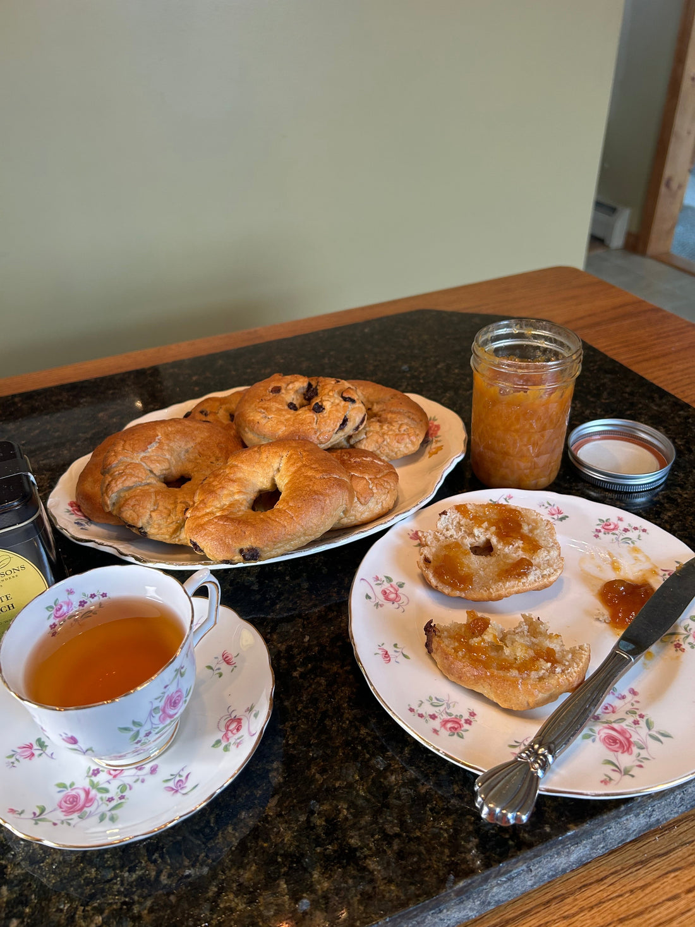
the white floral plate at [184, 558] length: 10.8 inches.
true length of the metal jar lid: 3.1 inches.
object width the jar of jam at [520, 400]: 2.6 inches.
the ornate knife handle at [544, 749] range from camera: 16.3 inches.
the white floral plate at [184, 558] distance from lens: 21.4 inches.
